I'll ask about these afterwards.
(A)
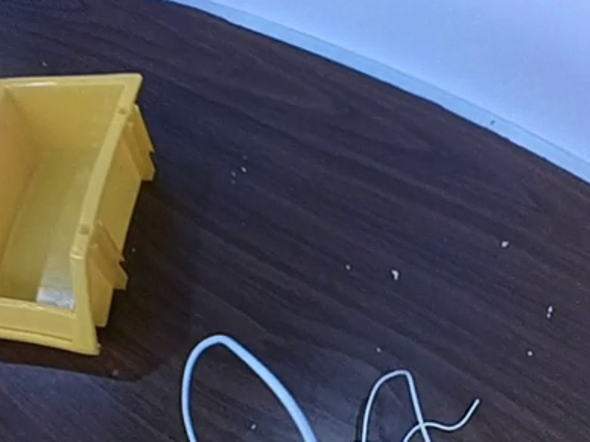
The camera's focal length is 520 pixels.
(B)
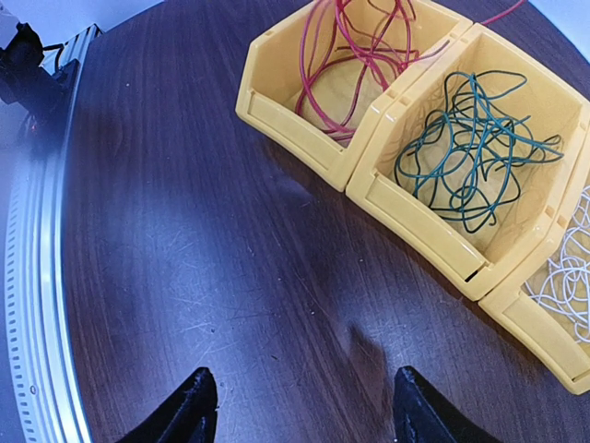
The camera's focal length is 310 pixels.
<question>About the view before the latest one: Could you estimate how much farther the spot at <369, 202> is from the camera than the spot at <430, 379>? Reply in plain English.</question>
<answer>Estimated 0.067 m.</answer>
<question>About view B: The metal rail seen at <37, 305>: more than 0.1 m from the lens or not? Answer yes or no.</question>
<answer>yes</answer>
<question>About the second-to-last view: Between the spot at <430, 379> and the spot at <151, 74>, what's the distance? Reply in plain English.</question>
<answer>That's roughly 0.347 m.</answer>
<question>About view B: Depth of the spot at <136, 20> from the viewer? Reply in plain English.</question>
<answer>About 0.403 m from the camera.</answer>
